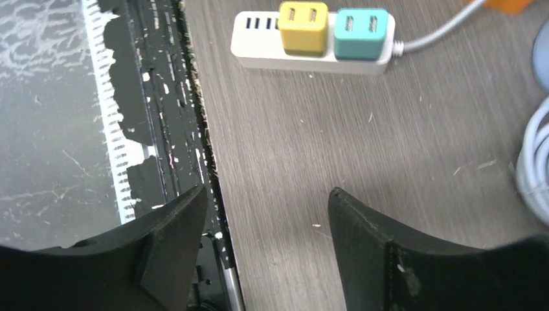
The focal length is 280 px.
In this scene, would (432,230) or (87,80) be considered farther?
(87,80)

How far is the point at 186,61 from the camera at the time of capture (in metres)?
0.34

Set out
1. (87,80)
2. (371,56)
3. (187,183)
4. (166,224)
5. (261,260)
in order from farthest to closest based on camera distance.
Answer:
(87,80) > (187,183) > (261,260) > (371,56) > (166,224)

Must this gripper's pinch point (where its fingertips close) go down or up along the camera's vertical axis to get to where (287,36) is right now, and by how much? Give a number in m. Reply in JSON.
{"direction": "up", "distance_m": 0.124}

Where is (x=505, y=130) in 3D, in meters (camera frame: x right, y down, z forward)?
(0.218, -0.026, 0.258)

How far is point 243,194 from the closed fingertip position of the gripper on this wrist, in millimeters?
166

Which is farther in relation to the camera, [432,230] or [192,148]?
[192,148]

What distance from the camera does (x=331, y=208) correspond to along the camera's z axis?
0.468ft

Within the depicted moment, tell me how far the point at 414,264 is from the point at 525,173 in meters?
0.24

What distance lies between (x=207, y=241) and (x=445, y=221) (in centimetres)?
24.3

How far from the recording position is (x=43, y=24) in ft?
1.27

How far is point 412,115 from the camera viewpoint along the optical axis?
27.7cm

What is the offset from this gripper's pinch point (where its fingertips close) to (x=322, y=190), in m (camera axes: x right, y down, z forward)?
(0.056, 0.015, 0.143)

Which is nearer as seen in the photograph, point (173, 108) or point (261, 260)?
point (261, 260)

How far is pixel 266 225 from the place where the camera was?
304 mm

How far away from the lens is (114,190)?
13.59 inches

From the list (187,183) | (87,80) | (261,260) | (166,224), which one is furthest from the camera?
(87,80)

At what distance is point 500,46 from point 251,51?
239mm

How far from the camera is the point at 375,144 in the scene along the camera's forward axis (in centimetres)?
28.3

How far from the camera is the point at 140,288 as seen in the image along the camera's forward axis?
0.07 m

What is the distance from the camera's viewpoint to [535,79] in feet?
0.84

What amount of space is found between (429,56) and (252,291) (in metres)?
0.30

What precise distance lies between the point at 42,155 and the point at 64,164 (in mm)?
40

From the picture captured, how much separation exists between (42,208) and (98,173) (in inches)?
3.89

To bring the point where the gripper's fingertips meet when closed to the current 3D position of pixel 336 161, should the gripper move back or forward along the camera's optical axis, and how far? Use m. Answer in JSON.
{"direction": "forward", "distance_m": 0.141}

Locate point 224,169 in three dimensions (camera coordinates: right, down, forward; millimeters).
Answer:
(-52, 12, 318)

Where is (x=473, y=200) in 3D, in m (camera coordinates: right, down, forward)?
(0.190, 0.039, 0.260)
